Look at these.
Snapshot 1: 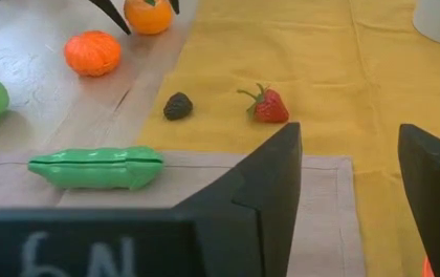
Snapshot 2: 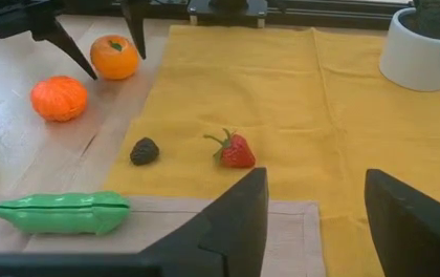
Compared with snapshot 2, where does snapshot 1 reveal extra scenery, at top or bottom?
bottom
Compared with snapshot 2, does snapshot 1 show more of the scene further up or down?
down
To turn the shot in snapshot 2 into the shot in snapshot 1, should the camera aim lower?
yes
